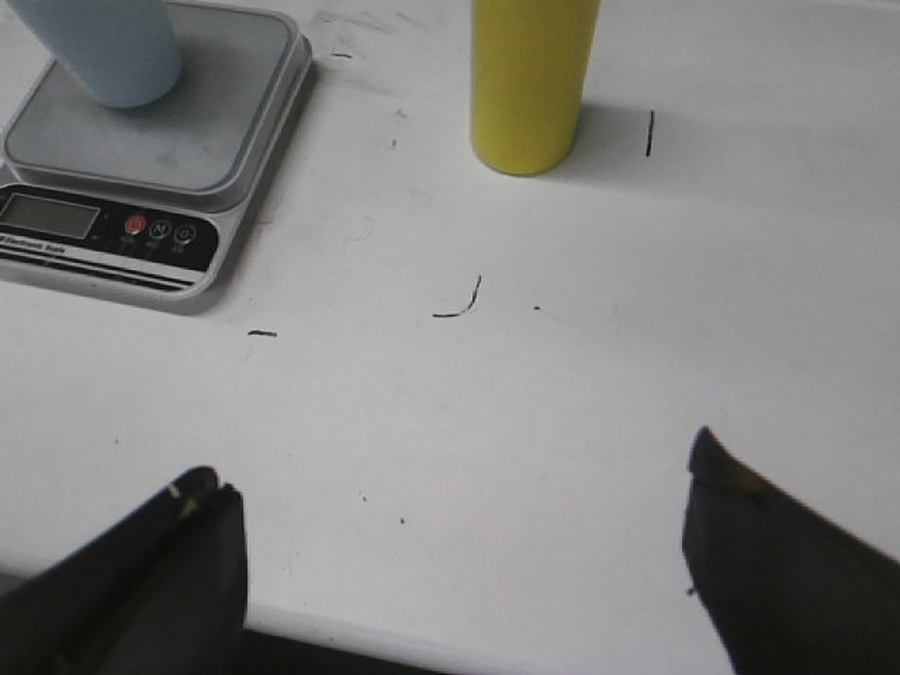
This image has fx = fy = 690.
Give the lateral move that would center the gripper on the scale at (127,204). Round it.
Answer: 7 inches to the left
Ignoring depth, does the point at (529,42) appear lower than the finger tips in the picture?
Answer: no
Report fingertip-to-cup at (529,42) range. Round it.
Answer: 11 inches
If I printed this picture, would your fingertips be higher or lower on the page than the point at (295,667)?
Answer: higher
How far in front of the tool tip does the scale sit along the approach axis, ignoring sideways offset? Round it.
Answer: 11 inches
